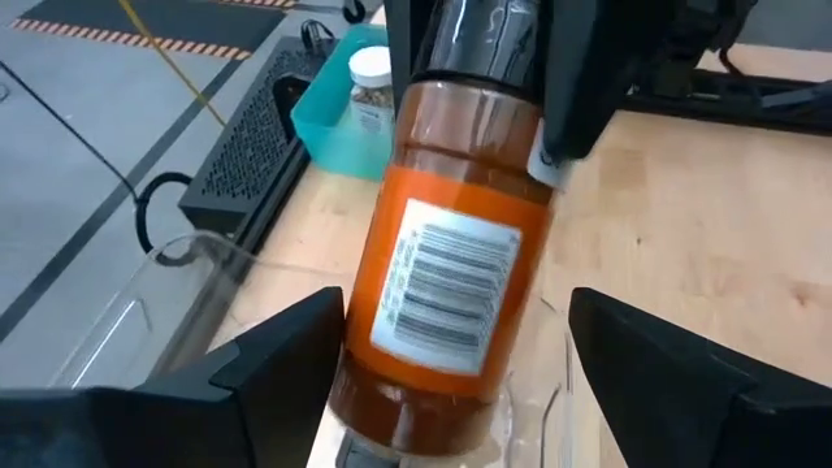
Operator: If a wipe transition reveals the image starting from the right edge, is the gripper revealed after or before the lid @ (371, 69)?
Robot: before
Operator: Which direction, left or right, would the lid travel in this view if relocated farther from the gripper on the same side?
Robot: left
